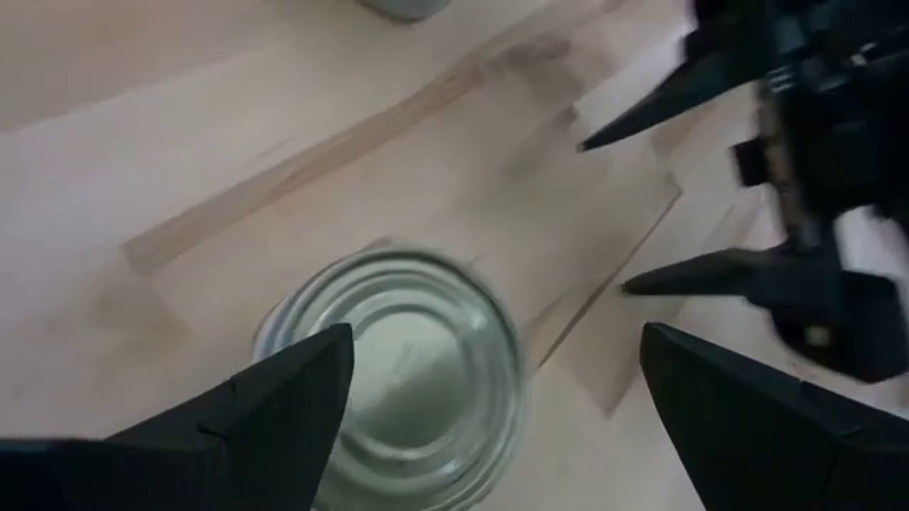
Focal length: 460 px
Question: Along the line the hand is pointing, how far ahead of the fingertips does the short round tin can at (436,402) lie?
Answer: ~0.6 inches

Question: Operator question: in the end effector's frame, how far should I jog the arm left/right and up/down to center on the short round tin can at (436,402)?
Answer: 0.6 inches left, then 1.1 inches down

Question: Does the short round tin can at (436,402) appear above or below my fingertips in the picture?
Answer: below

